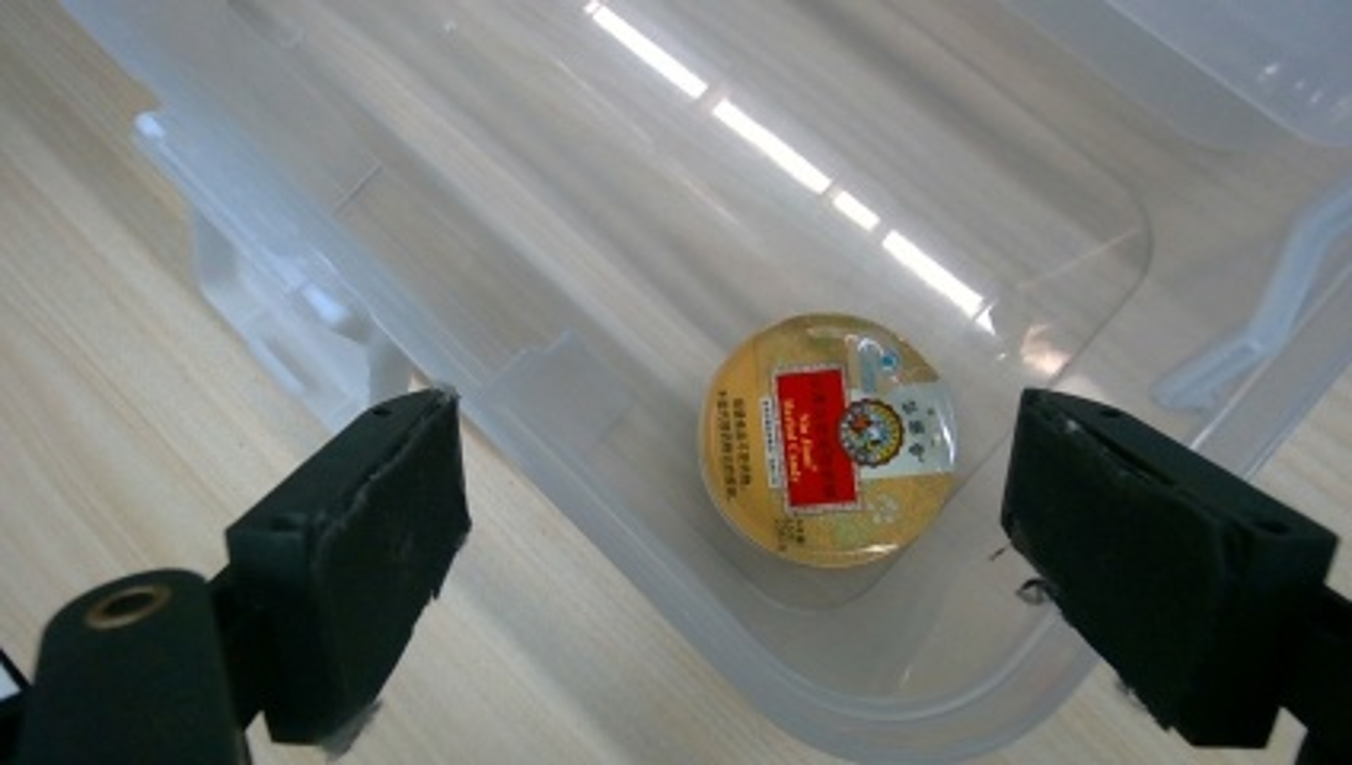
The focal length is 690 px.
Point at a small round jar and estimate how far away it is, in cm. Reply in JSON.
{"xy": [833, 438], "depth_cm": 18.3}
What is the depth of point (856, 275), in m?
0.222
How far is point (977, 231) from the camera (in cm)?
22.3
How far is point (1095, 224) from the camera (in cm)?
22.1
